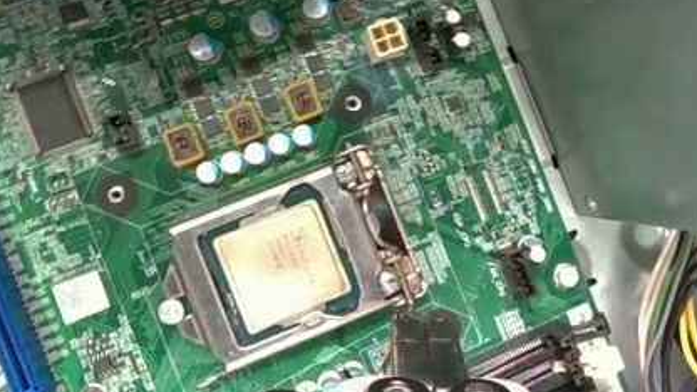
<question>Is the chip at [49, 99]'s width under 40 mm? (Y/N)</question>
<answer>Y</answer>
<question>Roughly how far is the chip at [49, 99] from the green motherboard at [89, 114] in the actual scene? Reply in plain English.</question>
<answer>Estimated: 12 mm.</answer>
